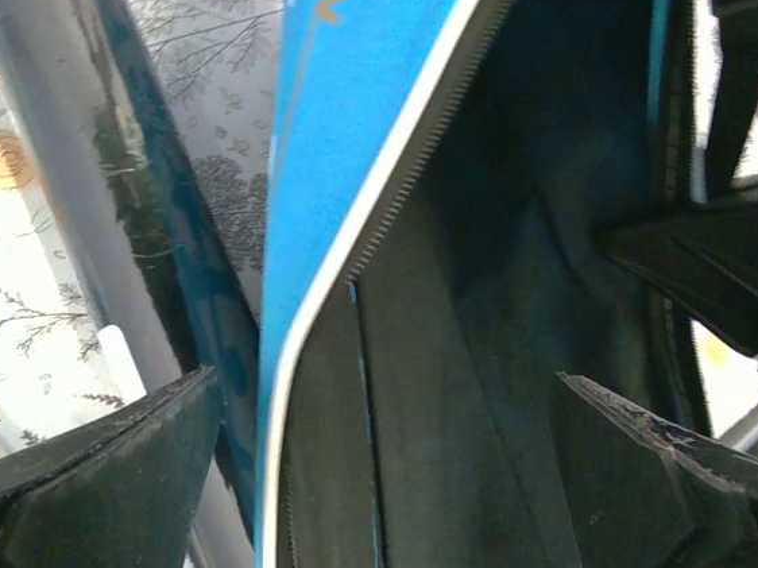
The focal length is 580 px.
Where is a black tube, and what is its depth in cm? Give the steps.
Position in the image: (62, 45)
Opposite edges: (85, 291), (217, 237)
Size in pixels = sqrt((217 - 85)^2 + (291 - 237)^2) = 143 px
Real size: about 5.9 cm
Distance from the camera = focal length * real size / size in pixels = 580 * 5.9 / 143 = 23.9 cm
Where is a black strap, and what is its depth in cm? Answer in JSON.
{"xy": [737, 92], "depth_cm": 21.4}
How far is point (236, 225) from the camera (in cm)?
32.1
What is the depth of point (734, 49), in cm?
20.5
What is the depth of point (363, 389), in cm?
30.5
